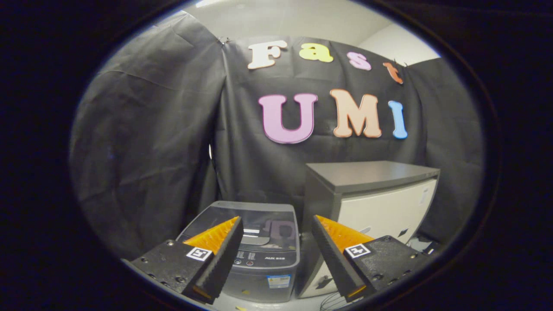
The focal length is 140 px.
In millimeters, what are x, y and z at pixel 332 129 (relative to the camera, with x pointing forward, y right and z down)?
(657, 262, -182)

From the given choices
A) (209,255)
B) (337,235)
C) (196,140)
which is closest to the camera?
(209,255)

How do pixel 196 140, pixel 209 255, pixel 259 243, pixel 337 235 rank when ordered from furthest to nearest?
pixel 196 140 → pixel 259 243 → pixel 337 235 → pixel 209 255

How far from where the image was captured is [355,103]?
626mm

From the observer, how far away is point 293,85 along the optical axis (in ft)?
2.10

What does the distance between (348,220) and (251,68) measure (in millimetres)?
903

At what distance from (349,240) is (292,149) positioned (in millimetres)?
606

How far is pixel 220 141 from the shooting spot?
66.9cm

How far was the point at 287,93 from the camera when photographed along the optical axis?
0.65 m

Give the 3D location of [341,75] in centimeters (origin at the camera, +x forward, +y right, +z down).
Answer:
(59.5, 34.7, -55.1)

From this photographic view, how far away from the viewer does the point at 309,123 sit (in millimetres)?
662

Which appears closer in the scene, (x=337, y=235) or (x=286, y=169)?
(x=337, y=235)

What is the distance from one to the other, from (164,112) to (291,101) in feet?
1.93

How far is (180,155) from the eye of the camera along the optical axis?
0.46 m

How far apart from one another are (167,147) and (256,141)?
0.41 metres

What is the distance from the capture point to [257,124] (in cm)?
67.8

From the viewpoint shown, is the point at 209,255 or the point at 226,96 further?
the point at 226,96

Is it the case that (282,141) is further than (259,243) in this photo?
Yes

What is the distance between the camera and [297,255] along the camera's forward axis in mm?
287

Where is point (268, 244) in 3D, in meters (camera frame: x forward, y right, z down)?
(0.339, -0.031, 0.273)

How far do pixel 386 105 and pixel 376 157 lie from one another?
373 mm

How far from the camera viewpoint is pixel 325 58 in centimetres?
57.6

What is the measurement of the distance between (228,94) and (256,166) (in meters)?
0.47
